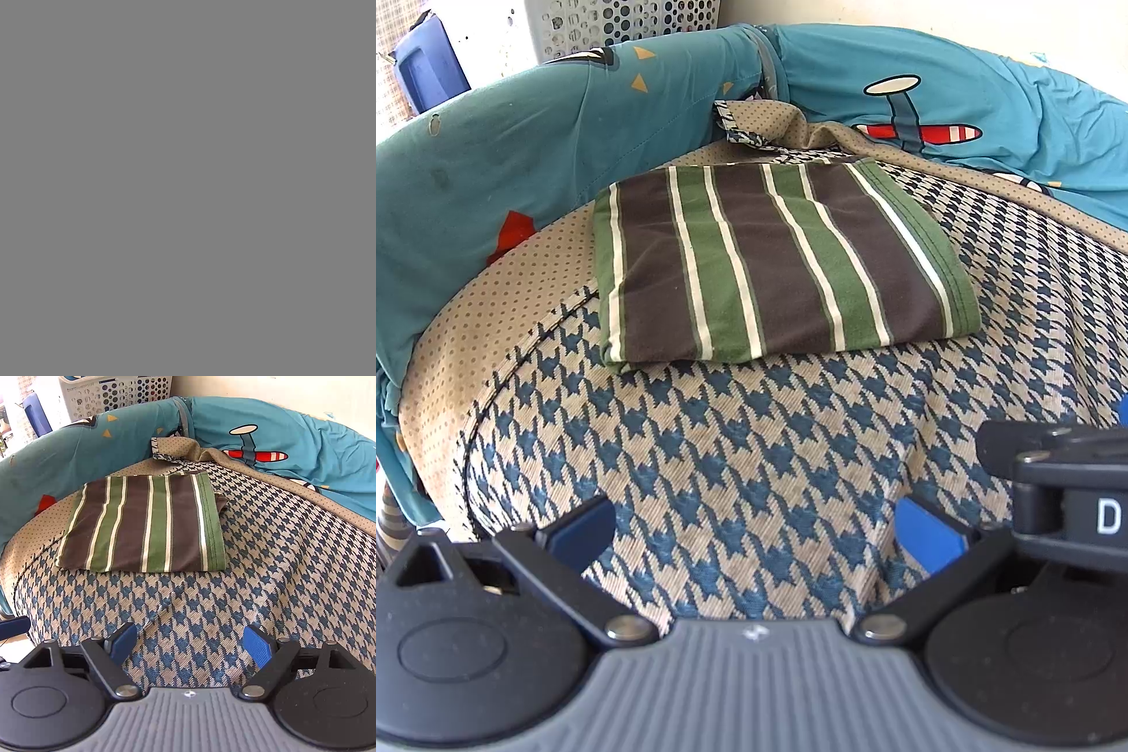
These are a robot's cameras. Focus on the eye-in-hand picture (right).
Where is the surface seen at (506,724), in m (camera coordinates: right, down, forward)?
(-0.030, 0.041, 0.032)

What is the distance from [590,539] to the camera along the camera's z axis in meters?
0.12

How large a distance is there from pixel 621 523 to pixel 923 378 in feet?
0.59

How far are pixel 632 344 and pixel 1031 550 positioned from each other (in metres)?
0.20

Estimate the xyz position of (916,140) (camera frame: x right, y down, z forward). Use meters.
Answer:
(0.201, -0.293, 0.447)

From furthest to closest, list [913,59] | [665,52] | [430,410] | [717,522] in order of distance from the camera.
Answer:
[913,59], [665,52], [430,410], [717,522]

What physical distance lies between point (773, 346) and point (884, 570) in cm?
13.1

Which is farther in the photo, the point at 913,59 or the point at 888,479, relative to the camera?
the point at 913,59

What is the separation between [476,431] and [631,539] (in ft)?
0.42

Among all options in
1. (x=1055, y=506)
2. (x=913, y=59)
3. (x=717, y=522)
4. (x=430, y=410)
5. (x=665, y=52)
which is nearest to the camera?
(x=1055, y=506)

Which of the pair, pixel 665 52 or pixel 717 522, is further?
pixel 665 52

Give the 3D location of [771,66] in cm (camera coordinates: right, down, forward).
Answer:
(2.5, -41.3, 46.6)

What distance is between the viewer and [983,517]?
0.18m

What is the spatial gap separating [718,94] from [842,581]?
1.651ft

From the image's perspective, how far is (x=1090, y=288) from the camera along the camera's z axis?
0.976ft

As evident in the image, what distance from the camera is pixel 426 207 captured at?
215mm

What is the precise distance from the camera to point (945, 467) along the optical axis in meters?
0.20

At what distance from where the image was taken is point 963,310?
0.837 feet

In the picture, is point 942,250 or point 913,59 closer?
point 942,250

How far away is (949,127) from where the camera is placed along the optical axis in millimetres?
429

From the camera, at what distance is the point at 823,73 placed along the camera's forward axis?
0.46 metres

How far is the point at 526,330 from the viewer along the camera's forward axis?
0.828 ft

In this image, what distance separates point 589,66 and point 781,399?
0.33 m
